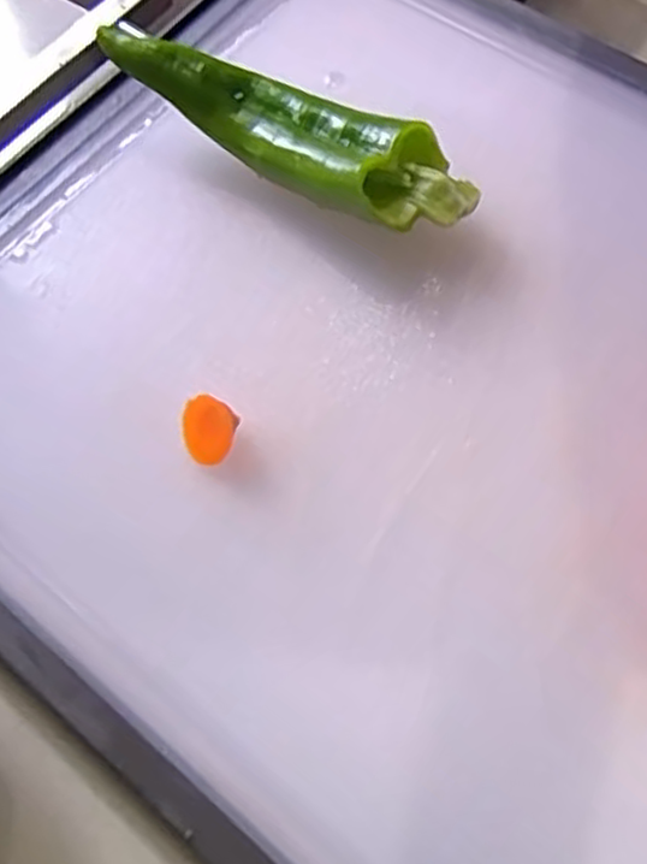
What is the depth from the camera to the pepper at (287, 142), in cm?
25.4
